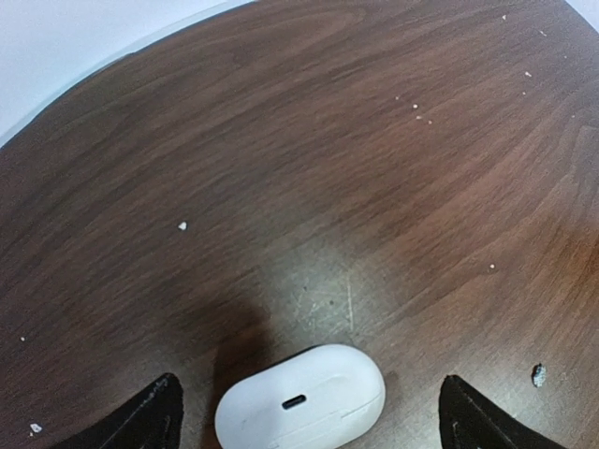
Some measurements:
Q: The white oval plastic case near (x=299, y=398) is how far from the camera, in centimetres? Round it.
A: The depth is 10 centimetres.
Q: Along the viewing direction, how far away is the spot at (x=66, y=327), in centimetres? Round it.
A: Close to 12 centimetres.
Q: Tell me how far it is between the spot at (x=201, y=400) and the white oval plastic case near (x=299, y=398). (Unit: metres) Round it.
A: Roughly 0.05 metres in a straight line.
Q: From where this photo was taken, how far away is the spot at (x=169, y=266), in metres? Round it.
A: I'd estimate 0.13 metres.
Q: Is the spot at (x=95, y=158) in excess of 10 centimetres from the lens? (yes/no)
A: yes
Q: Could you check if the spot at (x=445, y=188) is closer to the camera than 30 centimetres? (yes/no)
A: yes
